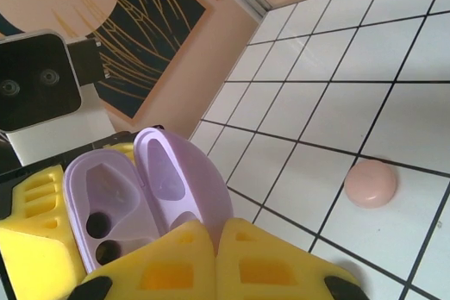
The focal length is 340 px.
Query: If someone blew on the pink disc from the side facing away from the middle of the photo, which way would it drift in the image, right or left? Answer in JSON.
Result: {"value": "left"}
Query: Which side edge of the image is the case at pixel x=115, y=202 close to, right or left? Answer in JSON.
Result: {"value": "left"}
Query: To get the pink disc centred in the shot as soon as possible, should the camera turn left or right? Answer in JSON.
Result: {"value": "right"}
